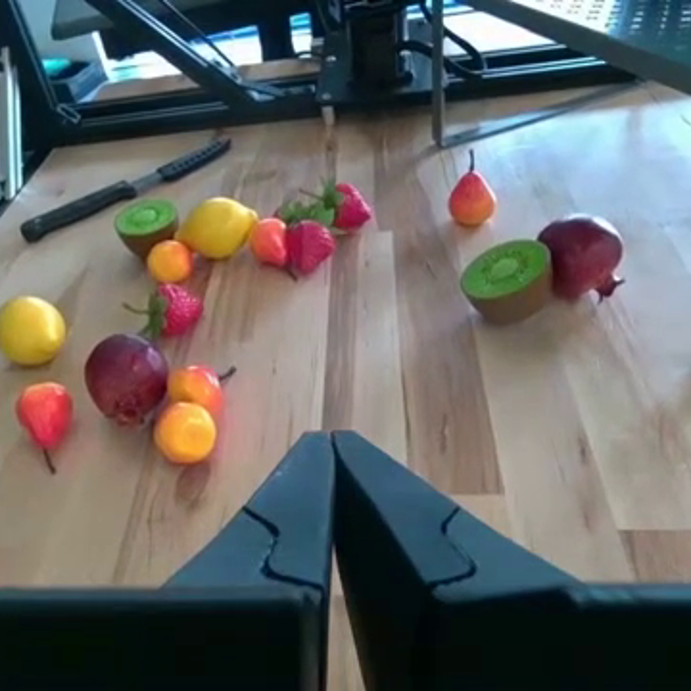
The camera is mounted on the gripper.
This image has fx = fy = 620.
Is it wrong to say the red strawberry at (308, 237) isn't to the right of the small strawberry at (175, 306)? Yes
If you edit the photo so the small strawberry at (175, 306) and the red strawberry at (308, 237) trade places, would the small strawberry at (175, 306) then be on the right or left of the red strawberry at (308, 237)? Right
